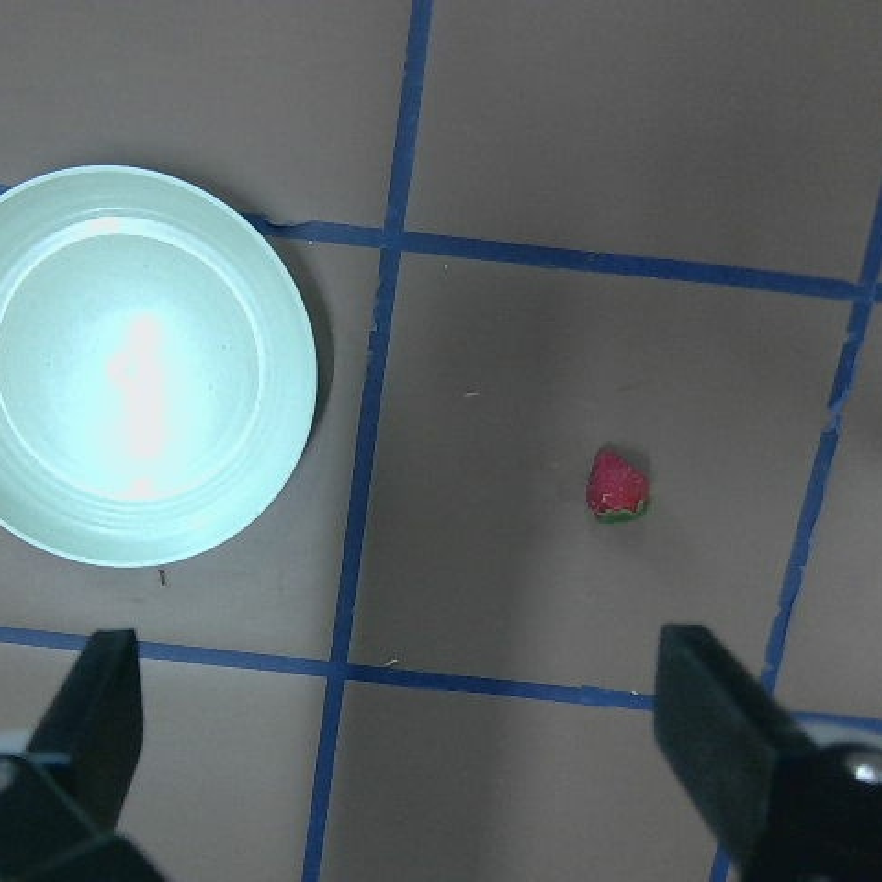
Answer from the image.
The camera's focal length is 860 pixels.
Input: Still short of the red strawberry after the jaws advance 40 centimeters straight ahead? Return a boolean.
Output: False
Input: my fingertips and the pale mint plate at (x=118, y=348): how far apart (cm)? A rough figure will do.
Output: 32 centimeters.
Input: Sideways move to line up with the red strawberry, please. Answer in cm. A rough figure will do.
Output: Right by 12 centimeters.
